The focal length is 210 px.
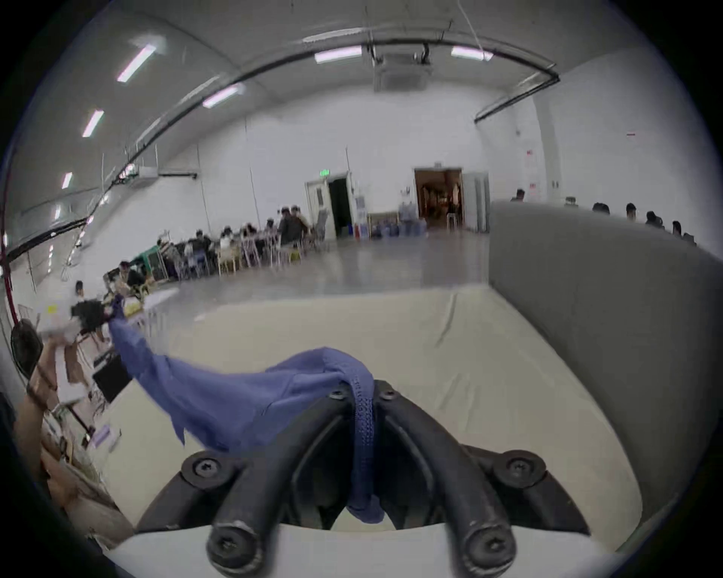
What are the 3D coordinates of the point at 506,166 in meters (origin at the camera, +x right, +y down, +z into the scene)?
(5.015, -4.226, 5.487)

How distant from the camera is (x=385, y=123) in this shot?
17.807 ft

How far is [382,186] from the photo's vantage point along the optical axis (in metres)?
6.268

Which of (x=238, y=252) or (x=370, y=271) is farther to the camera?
(x=238, y=252)

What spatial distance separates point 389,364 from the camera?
0.730 meters

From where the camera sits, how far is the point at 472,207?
5.605 metres

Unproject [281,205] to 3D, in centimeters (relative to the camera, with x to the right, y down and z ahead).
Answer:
(-274.0, -285.9, 665.3)

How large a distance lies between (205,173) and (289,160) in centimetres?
377.1

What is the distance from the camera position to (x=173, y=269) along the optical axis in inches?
211.88

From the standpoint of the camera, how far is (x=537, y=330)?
69.2cm

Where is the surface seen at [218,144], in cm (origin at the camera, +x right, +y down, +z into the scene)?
(-546.5, -552.6, 570.4)

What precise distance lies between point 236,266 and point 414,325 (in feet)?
17.918

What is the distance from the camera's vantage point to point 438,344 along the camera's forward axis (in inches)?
30.73

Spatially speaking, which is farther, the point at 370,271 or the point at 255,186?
the point at 255,186

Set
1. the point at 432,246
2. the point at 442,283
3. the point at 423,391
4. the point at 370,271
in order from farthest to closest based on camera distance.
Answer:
the point at 432,246 > the point at 370,271 > the point at 442,283 > the point at 423,391

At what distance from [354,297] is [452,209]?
23.015 ft

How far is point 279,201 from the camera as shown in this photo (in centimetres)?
659.6

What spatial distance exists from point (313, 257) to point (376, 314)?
433.0 cm

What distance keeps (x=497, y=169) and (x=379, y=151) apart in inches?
159.97

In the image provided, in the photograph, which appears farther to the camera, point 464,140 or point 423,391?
point 464,140

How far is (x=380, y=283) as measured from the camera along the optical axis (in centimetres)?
299.9

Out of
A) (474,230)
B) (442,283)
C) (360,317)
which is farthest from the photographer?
(474,230)

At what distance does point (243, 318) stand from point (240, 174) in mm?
7537
